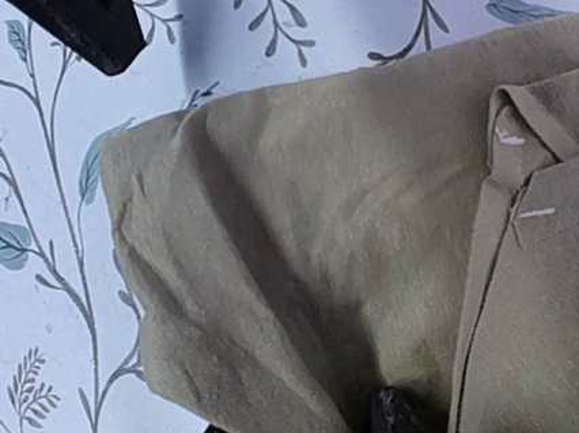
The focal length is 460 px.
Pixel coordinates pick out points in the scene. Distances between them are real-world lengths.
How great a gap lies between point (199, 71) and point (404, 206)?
71 mm

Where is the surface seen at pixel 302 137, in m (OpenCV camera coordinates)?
(0.003, -0.018, 0.106)

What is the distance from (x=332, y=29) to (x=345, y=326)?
0.079 meters

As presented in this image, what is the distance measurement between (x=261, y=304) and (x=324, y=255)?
18 millimetres

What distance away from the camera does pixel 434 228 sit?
0.323 feet

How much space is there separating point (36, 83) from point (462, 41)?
139 millimetres

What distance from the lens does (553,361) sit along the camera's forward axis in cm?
8.5

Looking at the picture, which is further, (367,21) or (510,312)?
(367,21)

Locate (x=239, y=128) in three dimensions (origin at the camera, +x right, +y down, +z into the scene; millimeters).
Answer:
(-12, -21, 108)

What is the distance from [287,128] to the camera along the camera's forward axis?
0.107 metres

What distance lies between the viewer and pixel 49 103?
0.138 metres

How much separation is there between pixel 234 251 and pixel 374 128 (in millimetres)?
42

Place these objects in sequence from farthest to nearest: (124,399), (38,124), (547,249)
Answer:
(38,124) → (124,399) → (547,249)

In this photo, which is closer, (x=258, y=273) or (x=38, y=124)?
(x=258, y=273)

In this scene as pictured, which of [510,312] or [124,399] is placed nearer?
[510,312]

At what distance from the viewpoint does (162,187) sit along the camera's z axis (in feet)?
0.335

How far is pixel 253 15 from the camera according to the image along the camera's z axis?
0.127m

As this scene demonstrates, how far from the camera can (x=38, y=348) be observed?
12.3 cm

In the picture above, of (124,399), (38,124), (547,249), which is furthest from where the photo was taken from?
(38,124)

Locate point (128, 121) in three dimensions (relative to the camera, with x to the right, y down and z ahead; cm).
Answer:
(-4.8, -2.7, 12.9)

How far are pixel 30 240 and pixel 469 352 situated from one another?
12.7 centimetres

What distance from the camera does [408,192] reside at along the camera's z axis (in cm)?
10.0

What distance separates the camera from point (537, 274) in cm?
8.8
